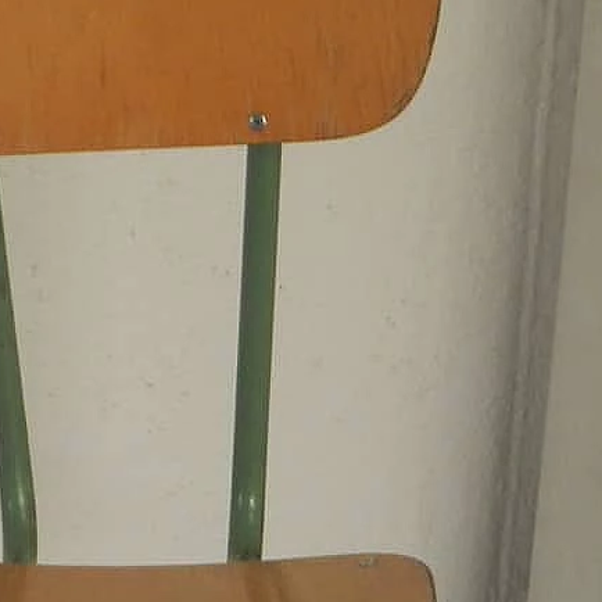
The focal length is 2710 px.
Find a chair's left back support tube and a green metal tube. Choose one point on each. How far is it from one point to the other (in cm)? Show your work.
Chair's left back support tube: pixel (0, 355), depth: about 156.4 cm
Green metal tube: pixel (253, 348), depth: about 156.5 cm
Offset in the image plane: about 14.6 cm
Depth offset = 156.5 - 156.4 = 0.1 cm
Straight-line distance = sqrt(offset in the image plane^2 + depth offset^2) = sqrt(14.6^2 + 0.1^2) = 14.6 cm
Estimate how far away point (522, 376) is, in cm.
186.6
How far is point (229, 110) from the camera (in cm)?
153.8
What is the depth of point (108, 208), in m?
1.754
